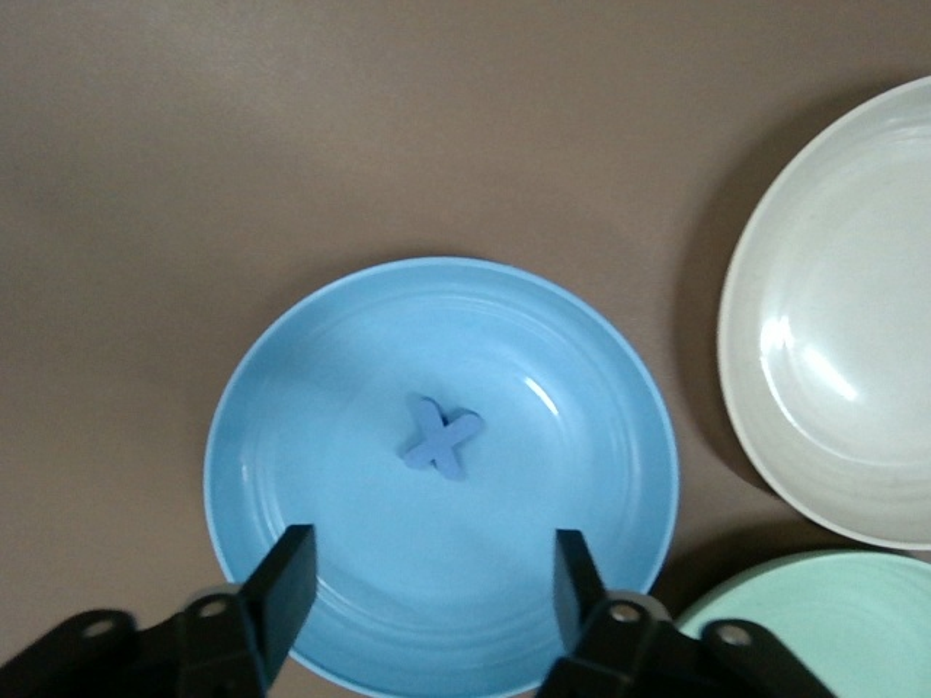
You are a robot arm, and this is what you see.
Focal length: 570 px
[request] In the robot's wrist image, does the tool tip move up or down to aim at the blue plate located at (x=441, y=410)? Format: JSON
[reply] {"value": "up"}
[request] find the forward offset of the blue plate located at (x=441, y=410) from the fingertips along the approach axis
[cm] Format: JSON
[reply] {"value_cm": 8.8}
